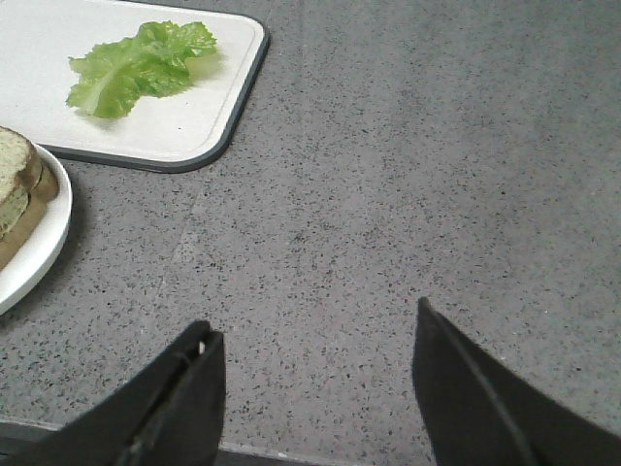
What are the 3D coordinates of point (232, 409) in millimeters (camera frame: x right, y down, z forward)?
(-42, 104, 266)

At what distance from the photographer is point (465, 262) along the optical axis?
33.5 cm

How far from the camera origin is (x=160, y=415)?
0.07 metres

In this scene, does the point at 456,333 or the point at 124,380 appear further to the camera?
the point at 124,380

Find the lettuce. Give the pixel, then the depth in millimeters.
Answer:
(136,67), 434 millimeters

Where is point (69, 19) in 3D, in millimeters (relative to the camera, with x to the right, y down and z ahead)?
(-251, -213, 508)

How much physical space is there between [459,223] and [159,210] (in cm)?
22.3

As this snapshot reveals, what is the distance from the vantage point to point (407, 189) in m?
0.38

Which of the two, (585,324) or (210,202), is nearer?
(585,324)

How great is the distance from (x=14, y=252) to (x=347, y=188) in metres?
0.23

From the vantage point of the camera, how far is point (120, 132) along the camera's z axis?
39.6 cm

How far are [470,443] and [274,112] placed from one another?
38.2cm

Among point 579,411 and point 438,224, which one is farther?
point 438,224

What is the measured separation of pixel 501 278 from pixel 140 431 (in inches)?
11.90

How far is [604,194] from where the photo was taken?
1.256ft

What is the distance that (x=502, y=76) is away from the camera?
483 mm

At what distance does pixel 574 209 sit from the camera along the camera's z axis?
372mm

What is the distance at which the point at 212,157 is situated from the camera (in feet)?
1.26
